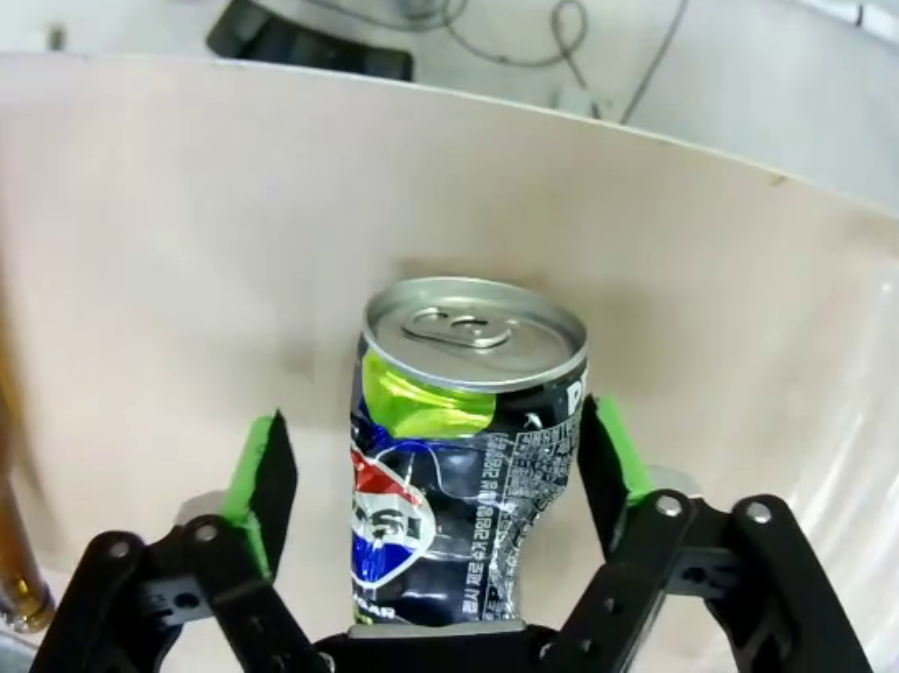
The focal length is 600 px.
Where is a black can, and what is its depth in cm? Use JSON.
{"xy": [465, 443], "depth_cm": 10.7}
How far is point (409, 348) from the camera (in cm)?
11.2
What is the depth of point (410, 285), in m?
0.130
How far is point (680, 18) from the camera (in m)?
0.885
